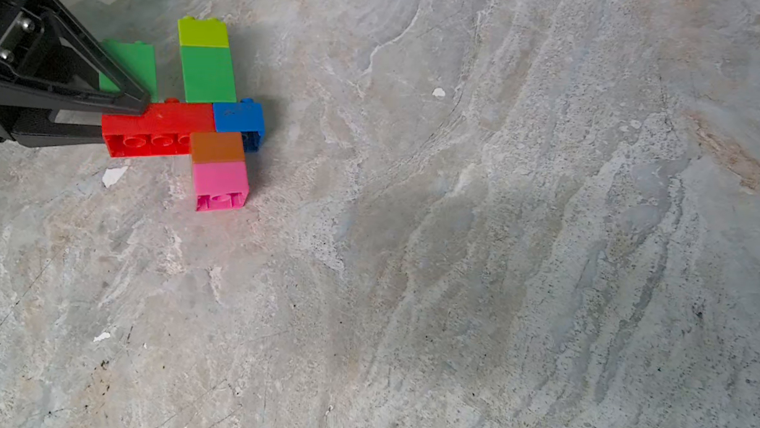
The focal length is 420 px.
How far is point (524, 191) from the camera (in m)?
0.264
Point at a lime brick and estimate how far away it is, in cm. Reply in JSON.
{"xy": [203, 31], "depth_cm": 27.8}
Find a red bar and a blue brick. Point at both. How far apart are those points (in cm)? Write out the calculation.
Red bar: at (157, 127), depth: about 25.3 cm
Blue brick: at (239, 119), depth: about 26.7 cm
Gap across the image: about 4.8 cm
Depth gap = 26.7 - 25.3 = 1.4 cm
Total distance = sqrt(gap across the image^2 + depth gap^2) = sqrt(4.8^2 + 1.4^2) = 5.0 cm
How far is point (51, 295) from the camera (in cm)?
29.0
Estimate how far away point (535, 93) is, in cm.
28.9
